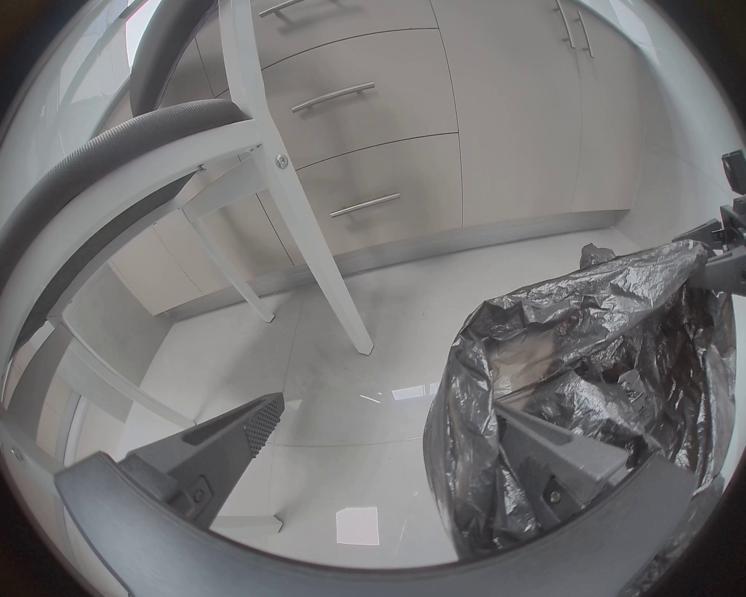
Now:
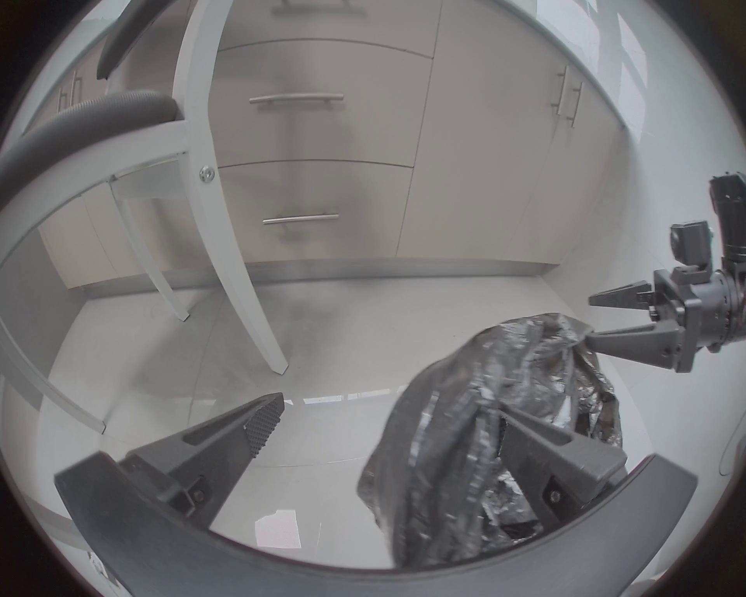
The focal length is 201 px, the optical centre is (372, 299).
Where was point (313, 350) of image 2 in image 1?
[396, 329]
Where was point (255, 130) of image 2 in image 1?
[303, 135]
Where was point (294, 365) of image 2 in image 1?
[379, 345]
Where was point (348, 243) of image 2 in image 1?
[413, 221]
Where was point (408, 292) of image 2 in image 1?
[481, 262]
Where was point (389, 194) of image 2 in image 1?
[442, 164]
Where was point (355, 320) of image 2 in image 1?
[433, 295]
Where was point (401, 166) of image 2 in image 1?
[446, 135]
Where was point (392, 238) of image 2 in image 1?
[455, 208]
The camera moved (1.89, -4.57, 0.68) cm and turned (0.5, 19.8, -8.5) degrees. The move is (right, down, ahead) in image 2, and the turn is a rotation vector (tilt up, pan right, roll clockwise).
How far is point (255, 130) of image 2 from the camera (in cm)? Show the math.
Same point in image 1: (303, 135)
Lens distortion: too large to triangulate
Depth by eye ≈ 25.3 cm
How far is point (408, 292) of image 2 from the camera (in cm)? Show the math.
Same point in image 1: (481, 262)
Lens distortion: too large to triangulate
Depth by eye ≈ 59.5 cm
